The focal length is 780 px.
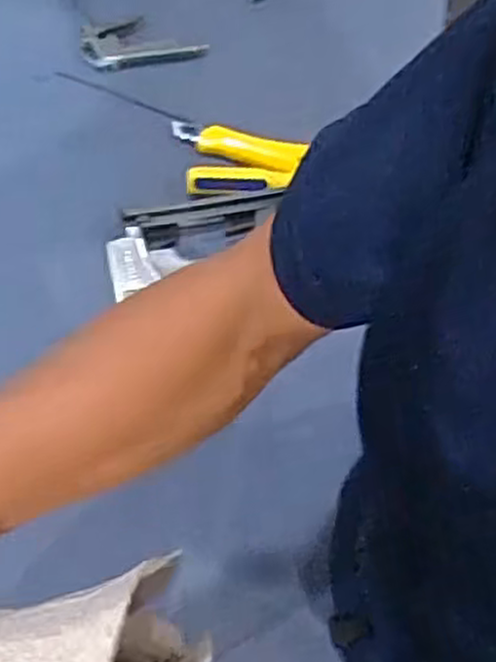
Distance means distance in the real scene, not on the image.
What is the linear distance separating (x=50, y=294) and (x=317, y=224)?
0.47 m

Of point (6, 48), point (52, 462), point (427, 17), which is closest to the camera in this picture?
point (52, 462)

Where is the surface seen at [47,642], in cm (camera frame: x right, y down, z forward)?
(-8.1, 12.5, 30.6)

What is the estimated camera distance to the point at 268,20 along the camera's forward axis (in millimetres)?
907

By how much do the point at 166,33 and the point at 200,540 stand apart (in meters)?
0.56

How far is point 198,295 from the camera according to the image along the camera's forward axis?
0.36 metres

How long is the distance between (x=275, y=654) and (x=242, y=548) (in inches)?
3.58

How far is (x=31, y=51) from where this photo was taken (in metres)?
0.85

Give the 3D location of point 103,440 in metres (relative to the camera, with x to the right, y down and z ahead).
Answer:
(-0.065, 0.049, 0.348)

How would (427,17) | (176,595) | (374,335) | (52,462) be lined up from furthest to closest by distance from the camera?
(427,17) → (176,595) → (374,335) → (52,462)

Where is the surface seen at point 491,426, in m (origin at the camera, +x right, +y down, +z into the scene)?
(0.119, 0.047, 0.388)

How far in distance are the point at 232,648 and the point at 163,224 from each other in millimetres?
404

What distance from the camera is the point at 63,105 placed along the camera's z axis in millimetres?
844

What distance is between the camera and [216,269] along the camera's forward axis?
1.216 ft

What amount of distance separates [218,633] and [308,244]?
1.376 ft

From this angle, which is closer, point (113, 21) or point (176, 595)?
point (176, 595)

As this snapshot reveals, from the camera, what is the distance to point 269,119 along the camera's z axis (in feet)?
3.23

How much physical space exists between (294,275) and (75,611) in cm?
18.8

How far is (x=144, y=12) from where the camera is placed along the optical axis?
88.7 cm

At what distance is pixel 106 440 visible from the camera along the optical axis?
0.35 meters

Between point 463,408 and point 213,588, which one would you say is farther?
point 213,588

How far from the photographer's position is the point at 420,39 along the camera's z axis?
39.62 inches
